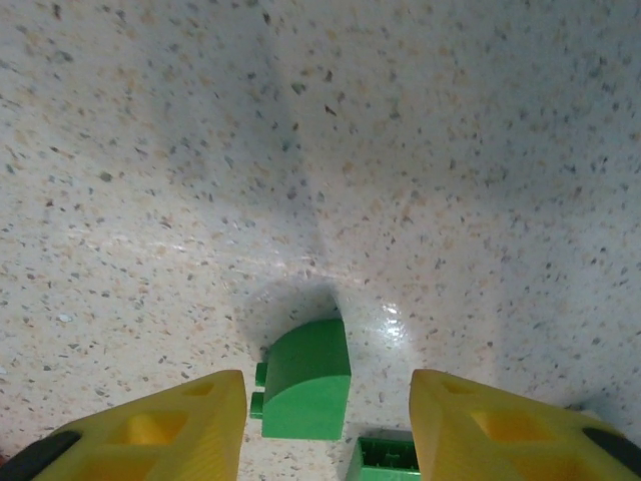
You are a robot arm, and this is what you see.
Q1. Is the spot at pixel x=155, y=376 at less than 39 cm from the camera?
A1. yes

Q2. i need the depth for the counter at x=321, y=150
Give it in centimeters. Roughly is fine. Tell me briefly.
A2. Looks like 13 cm.

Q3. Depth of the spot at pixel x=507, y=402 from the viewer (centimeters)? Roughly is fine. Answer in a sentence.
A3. The spot at pixel x=507, y=402 sits about 7 cm away.

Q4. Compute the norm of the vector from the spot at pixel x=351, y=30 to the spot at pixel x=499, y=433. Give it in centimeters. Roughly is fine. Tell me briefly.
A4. About 11 cm apart.

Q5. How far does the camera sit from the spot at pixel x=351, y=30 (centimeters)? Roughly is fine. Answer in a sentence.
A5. The spot at pixel x=351, y=30 sits about 12 cm away.

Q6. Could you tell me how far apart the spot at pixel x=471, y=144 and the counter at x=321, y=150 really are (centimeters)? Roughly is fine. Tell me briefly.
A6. Roughly 5 cm in a straight line.

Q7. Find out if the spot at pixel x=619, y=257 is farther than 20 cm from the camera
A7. no

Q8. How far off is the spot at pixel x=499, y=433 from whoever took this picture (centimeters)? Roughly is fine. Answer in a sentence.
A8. The camera is 7 cm from the spot at pixel x=499, y=433.

